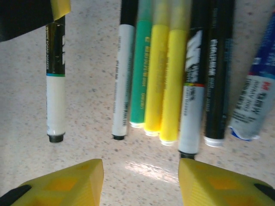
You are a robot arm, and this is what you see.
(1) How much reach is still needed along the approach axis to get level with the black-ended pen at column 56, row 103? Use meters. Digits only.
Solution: 0.07
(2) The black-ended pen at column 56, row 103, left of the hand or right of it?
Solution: left
